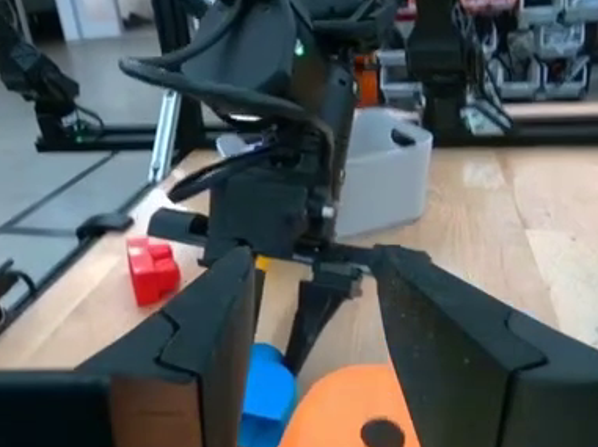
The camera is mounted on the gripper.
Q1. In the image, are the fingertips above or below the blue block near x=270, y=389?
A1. above

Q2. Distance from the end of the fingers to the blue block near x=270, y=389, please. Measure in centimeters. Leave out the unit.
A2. 20.4

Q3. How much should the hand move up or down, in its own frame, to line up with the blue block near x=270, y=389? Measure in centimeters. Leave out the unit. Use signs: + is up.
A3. -15.7

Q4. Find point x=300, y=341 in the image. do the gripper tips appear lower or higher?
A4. higher

